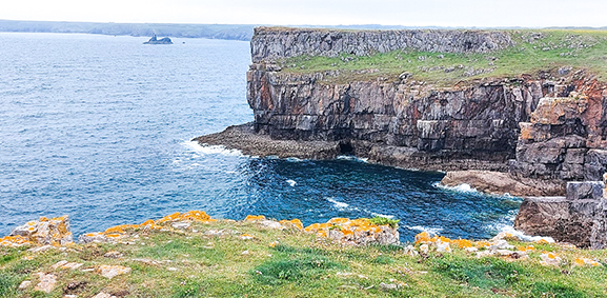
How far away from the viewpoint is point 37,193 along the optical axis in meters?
64.6

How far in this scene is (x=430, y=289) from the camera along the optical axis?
66.0 feet

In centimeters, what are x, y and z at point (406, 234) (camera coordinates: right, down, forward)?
(1111, 919, 5375)

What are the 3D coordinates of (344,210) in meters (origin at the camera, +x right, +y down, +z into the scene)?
(5.09, 7.57, 61.96)

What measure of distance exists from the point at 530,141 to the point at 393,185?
20659 mm

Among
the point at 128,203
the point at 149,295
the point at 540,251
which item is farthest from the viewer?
the point at 128,203

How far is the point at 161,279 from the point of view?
20.8 metres

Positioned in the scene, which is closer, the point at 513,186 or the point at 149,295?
the point at 149,295

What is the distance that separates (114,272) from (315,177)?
181ft

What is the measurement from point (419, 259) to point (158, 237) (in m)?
14.2

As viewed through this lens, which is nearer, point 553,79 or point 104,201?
point 104,201

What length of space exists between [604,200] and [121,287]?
3211 cm

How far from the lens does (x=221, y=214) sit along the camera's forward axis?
199 ft

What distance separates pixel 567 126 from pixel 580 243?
2647cm

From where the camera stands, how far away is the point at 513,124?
78.8 metres

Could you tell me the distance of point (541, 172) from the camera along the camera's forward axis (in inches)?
2773

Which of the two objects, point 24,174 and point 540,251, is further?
point 24,174

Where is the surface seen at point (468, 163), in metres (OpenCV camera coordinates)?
(25.99, 2.32, 78.47)

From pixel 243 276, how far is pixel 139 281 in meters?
4.23

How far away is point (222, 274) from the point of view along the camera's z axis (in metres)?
21.2

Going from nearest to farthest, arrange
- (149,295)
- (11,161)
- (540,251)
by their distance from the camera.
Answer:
(149,295) < (540,251) < (11,161)

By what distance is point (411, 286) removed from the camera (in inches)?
792

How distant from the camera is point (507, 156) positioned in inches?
3097
